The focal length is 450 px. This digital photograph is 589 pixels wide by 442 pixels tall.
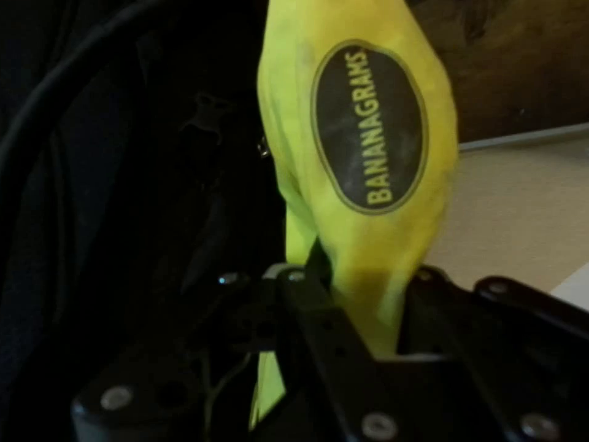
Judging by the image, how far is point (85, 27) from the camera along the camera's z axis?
12.66 inches

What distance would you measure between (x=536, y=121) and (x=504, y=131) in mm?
26

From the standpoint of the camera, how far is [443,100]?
123 millimetres

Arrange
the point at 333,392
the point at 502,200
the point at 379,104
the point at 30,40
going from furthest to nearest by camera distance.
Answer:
1. the point at 502,200
2. the point at 30,40
3. the point at 379,104
4. the point at 333,392

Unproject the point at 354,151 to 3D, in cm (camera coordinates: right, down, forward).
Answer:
(1.6, -1.9, 12.2)

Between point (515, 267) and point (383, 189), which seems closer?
point (383, 189)

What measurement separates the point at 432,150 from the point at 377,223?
0.02 metres

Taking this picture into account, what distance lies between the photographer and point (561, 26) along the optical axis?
0.37m

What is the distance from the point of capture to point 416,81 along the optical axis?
12.2cm

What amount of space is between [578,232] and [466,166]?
106 mm

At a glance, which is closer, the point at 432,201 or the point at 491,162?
the point at 432,201

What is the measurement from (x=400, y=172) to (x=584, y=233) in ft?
1.03

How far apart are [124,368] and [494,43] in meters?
0.39

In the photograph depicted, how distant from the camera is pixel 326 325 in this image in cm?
9.9

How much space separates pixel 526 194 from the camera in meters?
0.40

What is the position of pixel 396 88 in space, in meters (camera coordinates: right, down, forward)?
(0.027, -0.035, 0.121)

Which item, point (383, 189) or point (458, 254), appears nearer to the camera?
point (383, 189)

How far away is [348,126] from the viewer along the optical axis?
12.2 centimetres

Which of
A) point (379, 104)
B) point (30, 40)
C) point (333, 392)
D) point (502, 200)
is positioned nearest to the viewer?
point (333, 392)

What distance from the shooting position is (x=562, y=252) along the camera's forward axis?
14.24 inches

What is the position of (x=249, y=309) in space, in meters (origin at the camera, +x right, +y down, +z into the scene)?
(-0.012, 0.024, 0.122)

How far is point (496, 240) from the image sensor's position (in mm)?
378

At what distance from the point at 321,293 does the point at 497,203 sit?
0.33 m
